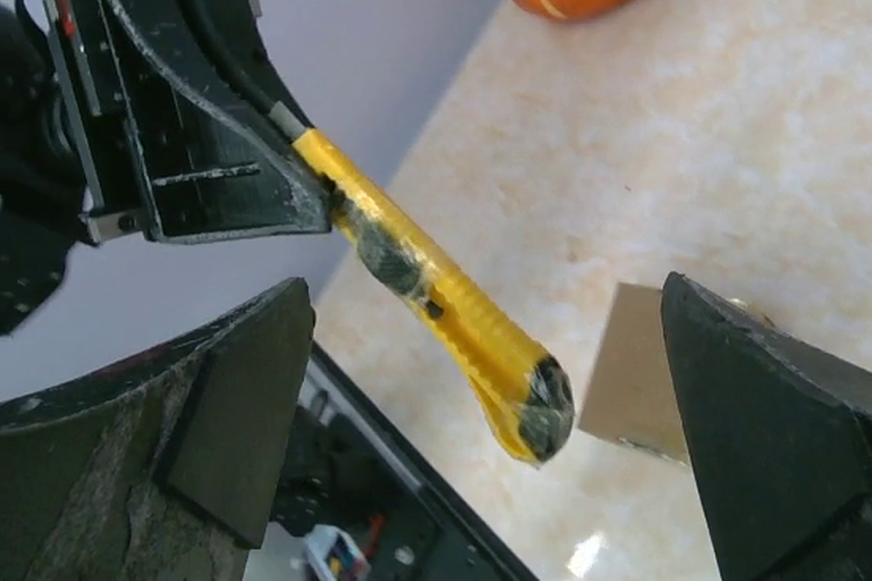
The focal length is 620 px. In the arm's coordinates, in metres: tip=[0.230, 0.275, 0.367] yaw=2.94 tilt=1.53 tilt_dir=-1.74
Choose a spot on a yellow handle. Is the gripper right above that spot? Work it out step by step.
Yellow handle: pixel (521, 387)
Going straight down, the gripper lands at: (835, 517)
Error right in the image ~ -0.012 m
Error up in the image ~ -0.012 m, ignoring height (the point only appears above the landing spot because of the viewpoint)
Image right, in the arm's axes = (cos(yaw), sin(yaw)) = (cos(2.94), sin(2.94)) = (-0.980, 0.200)
Image up, in the arm's axes = (-sin(yaw), cos(yaw)) = (-0.200, -0.980)
Move = error right * image right + error up * image up = -0.012 * (-0.980, 0.200) + (-0.012) * (-0.200, -0.980) = (0.014, 0.009) m
New position = tip + move = (0.230, 0.275) + (0.014, 0.009) = (0.244, 0.284) m
Length of the move = sqrt(0.014**2 + 0.009**2) = 0.017 m
Lined up (within 0.02 m)? 0.017 < 0.02, so yes
